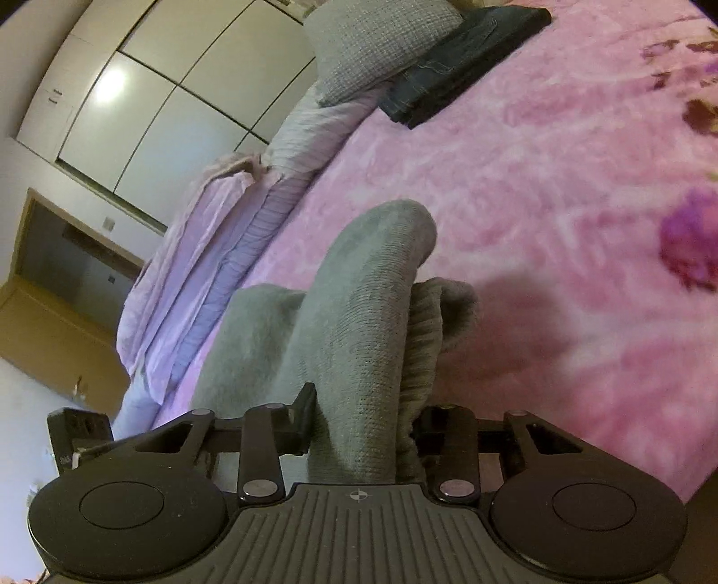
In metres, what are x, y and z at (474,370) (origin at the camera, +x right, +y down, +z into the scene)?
(0.073, 0.038, 0.188)

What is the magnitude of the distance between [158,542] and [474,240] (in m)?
0.26

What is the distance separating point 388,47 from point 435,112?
29.7 cm

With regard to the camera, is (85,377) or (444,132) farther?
(85,377)

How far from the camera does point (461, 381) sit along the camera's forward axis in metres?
0.19

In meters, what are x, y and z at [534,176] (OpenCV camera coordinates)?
(0.141, -0.101, 0.216)

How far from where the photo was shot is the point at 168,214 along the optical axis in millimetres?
1910

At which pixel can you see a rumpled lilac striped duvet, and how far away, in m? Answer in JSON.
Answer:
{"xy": [234, 215], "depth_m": 0.715}

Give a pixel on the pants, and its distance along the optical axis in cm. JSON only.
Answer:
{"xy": [359, 341], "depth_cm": 10.5}

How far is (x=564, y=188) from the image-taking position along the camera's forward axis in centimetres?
18.7

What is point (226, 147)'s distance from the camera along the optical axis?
1799 mm

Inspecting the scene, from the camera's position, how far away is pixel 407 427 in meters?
0.10

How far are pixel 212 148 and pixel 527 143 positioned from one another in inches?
80.47

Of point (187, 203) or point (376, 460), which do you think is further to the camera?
point (187, 203)

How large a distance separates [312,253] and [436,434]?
47.2 centimetres

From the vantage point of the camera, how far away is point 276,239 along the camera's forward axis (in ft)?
2.46

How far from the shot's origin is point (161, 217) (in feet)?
6.25

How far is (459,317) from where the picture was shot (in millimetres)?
133

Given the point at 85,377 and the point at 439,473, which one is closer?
the point at 439,473

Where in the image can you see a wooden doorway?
[59,287]
